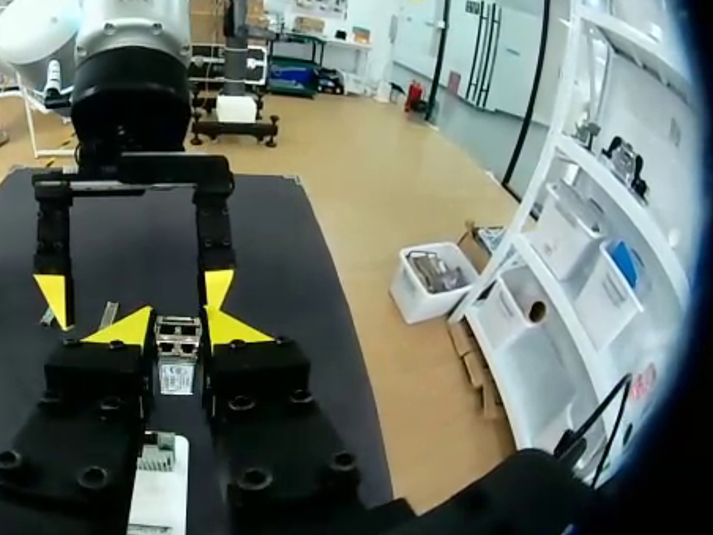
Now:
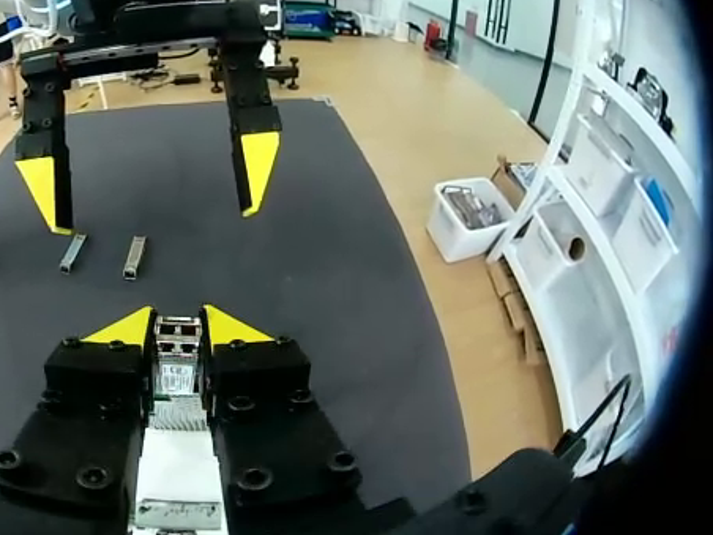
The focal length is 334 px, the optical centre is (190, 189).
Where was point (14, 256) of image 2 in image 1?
[0, 306]
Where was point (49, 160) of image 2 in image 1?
[61, 277]
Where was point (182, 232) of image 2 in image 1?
[151, 302]
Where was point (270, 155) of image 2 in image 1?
[226, 285]
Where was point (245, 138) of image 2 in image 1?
[208, 273]
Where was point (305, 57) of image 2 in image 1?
[285, 115]
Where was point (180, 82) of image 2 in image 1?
hidden
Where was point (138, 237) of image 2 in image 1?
[111, 303]
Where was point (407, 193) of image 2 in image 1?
[373, 255]
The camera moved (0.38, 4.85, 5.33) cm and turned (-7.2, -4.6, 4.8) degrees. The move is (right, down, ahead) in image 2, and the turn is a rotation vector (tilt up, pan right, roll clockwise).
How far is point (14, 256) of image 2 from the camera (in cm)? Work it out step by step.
In image 1: (0, 306)
Lens distortion: too large to triangulate
Depth ≈ 39.7 cm
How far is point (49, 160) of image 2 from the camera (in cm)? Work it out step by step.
In image 1: (61, 277)
Lens distortion: too large to triangulate
Depth ≈ 14.6 cm
